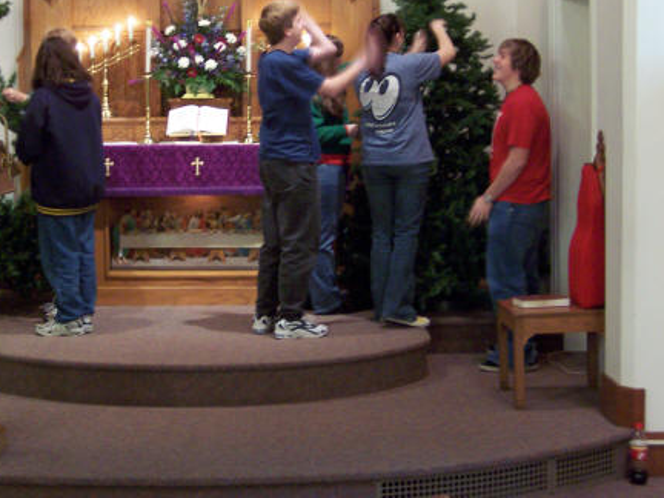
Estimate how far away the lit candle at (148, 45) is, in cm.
730.5
